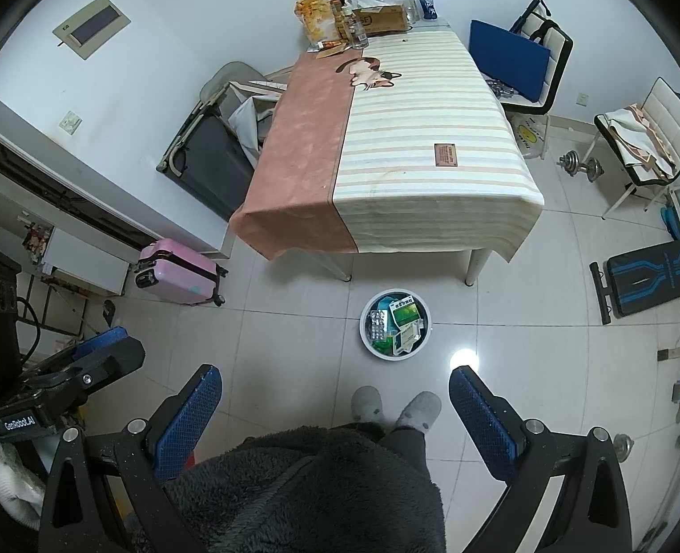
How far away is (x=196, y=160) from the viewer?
1.16m

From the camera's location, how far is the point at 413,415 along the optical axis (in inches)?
38.34

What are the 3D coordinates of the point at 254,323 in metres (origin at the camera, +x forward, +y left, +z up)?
(1.396, 0.455, -0.249)

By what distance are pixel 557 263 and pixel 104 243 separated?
121.24 inches

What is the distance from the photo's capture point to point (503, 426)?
7.5 centimetres

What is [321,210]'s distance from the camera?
0.63 m

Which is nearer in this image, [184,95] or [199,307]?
[184,95]

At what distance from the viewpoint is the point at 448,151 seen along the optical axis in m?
0.54

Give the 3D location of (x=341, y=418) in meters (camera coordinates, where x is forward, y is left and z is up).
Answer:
(1.100, -0.008, -0.625)

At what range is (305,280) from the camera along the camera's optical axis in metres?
1.38

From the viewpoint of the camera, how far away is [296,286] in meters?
1.39

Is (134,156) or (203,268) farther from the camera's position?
(203,268)

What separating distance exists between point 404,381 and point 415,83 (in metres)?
1.11

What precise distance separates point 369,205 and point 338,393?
0.88 metres

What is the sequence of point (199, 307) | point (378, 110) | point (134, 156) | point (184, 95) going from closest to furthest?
point (378, 110) < point (134, 156) < point (184, 95) < point (199, 307)

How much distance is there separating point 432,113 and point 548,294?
0.93m

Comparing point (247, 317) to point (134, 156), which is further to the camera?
point (247, 317)

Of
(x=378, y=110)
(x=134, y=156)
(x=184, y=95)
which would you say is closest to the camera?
(x=378, y=110)

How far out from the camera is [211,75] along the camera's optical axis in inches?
47.54

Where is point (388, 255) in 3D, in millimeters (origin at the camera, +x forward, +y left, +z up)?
(1277, -225, 97)

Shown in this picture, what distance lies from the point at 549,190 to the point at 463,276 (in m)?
0.76

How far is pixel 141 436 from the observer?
0.06 m

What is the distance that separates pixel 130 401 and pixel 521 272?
2.69 m
